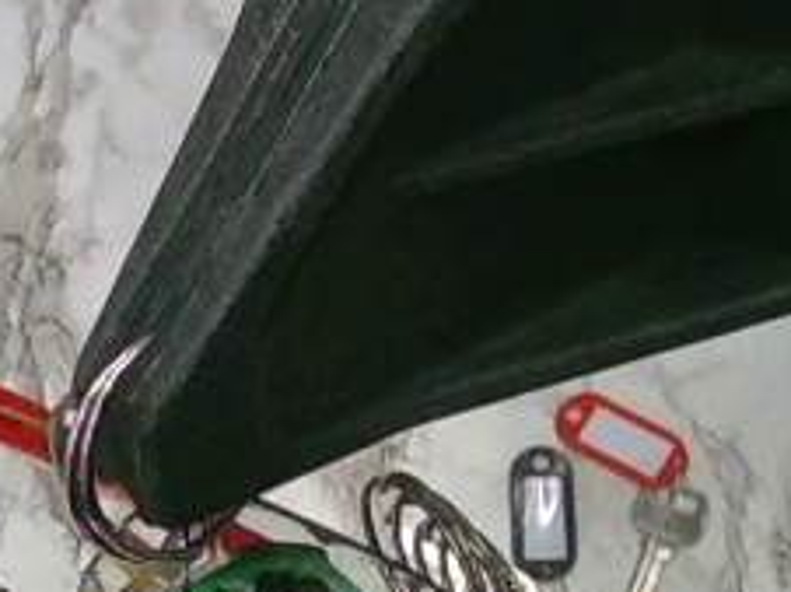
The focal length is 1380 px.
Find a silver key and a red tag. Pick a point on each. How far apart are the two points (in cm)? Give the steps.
Silver key: at (666, 516), depth ~ 47.3 cm
Red tag: at (614, 436), depth ~ 48.5 cm
Gap in the image plane ~ 3.1 cm
Depth gap = 48.5 - 47.3 = 1.2 cm
Distance = sqrt(gap in the image plane**2 + depth gap**2) = sqrt(3.1**2 + 1.2**2) = 3.3 cm
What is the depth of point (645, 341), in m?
0.143
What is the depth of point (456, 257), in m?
0.134
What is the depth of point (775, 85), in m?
0.136
